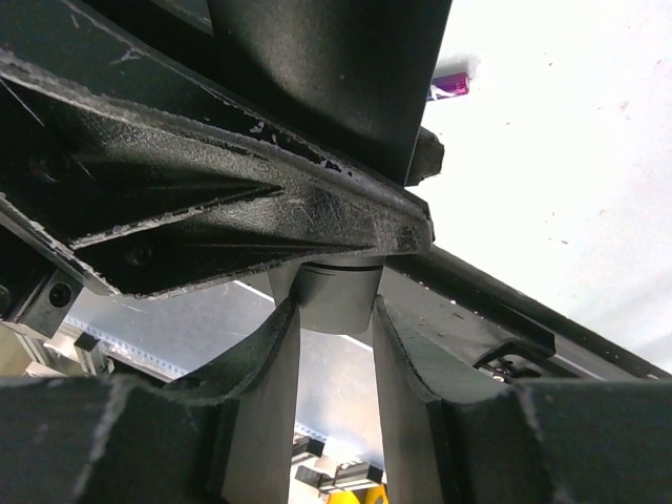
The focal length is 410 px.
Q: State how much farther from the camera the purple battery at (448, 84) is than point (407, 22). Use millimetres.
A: About 136 mm.
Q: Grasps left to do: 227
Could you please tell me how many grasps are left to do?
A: 227 grasps
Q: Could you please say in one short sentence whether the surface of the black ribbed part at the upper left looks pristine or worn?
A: It looks worn, with scuffed and scratched edges.
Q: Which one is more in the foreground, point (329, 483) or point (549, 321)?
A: Point (549, 321) is closer to the camera.
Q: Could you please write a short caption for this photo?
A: Gripper holding a smooth grey object
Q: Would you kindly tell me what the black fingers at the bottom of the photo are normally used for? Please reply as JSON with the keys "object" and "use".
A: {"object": "gripper fingers", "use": "grasping and holding objects"}
